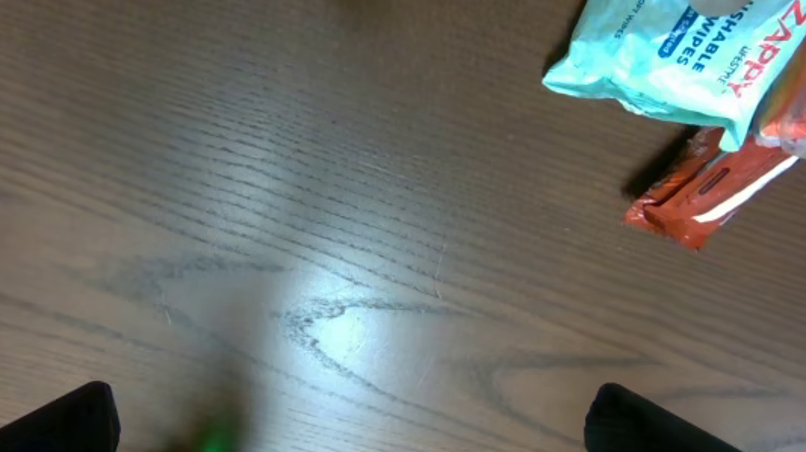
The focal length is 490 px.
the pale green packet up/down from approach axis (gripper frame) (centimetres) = 5 up
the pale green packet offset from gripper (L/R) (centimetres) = 13 to the right
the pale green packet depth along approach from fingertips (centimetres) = 12
